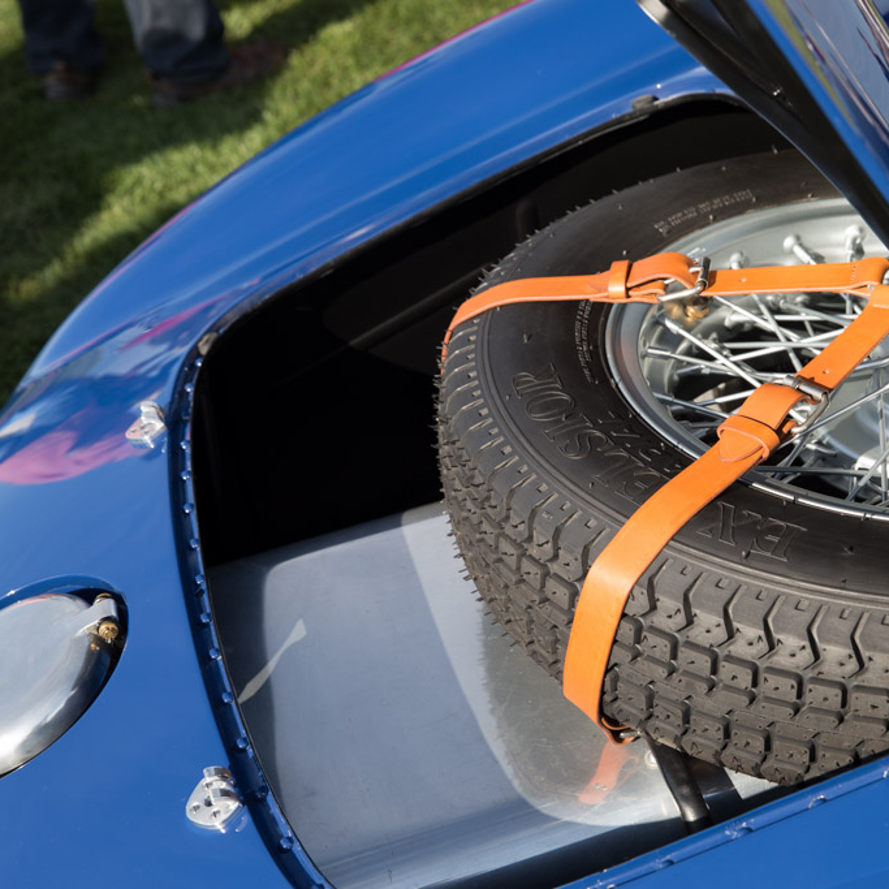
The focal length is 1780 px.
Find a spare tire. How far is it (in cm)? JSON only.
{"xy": [780, 548], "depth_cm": 128.4}
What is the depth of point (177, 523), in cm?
150.3
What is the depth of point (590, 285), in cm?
153.7
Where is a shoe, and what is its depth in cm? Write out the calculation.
Position in the image: (229, 78)
Opposite edges: (154, 100), (283, 51)
Size in the image = √((283 − 154)² + (100 − 51)²) = 138 px
True size ≈ 27.5 cm
Depth = focal length × true size ÷ size in the image = 1780 × 27.5 ÷ 138 = 354.7 cm
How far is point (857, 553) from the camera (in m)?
1.28
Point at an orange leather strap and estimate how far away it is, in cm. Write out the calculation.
Position in the image: (733, 434)
Opposite edges: (565, 693), (789, 266)
Size in the image = √((789 − 565)² + (693 − 266)²) = 482 px
True size ≈ 36.7 cm
Depth = focal length × true size ÷ size in the image = 1780 × 36.7 ÷ 482 = 135.5 cm
